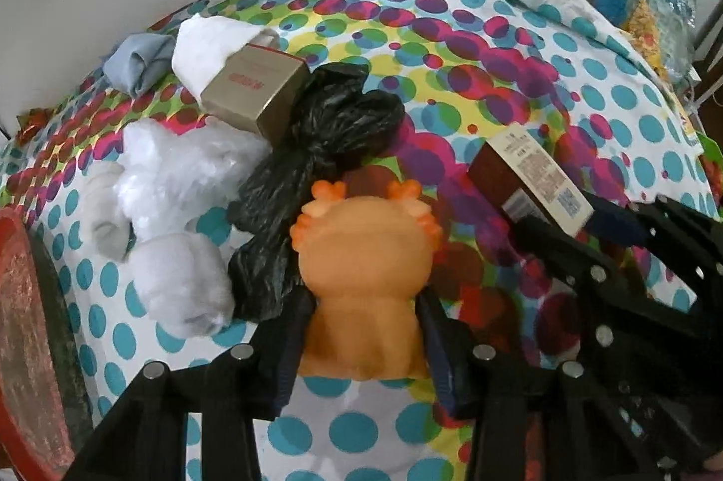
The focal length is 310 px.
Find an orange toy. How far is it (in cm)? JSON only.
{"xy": [366, 250], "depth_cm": 10.2}
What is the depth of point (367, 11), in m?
0.209
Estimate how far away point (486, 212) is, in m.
0.153
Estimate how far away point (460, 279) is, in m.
0.144
